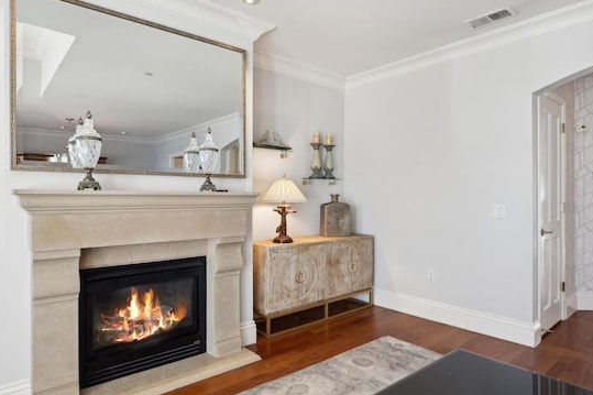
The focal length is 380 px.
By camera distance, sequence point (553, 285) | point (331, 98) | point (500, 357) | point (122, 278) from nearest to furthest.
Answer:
point (122, 278)
point (500, 357)
point (553, 285)
point (331, 98)

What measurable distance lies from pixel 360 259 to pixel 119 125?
274 centimetres

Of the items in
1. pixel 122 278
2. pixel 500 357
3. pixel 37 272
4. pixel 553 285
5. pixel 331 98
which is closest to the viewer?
pixel 37 272

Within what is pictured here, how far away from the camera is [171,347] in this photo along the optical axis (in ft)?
8.94

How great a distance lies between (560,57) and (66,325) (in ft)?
13.0

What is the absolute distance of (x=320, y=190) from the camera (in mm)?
4414

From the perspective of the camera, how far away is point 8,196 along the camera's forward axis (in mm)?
2109

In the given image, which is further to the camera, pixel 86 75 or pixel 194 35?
pixel 194 35

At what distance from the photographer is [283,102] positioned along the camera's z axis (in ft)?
13.2

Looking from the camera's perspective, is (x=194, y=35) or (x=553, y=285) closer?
(x=194, y=35)

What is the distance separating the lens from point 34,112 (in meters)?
2.20

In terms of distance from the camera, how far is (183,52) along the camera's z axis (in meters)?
2.79

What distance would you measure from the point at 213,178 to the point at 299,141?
4.77ft

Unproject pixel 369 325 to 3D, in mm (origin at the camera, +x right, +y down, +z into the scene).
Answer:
(697, 1230, 3662)

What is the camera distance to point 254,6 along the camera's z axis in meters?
2.84

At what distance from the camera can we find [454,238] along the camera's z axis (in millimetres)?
3732

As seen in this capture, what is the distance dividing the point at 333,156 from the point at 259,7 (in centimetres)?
206

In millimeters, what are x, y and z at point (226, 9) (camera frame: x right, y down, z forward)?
(-528, -1403, 2872)

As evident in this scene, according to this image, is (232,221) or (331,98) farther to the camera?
(331,98)

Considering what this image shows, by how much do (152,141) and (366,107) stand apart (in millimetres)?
2647

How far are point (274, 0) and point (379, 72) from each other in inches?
73.2

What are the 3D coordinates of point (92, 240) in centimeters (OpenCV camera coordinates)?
(-122, 26, 223)

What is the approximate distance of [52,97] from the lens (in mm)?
2266
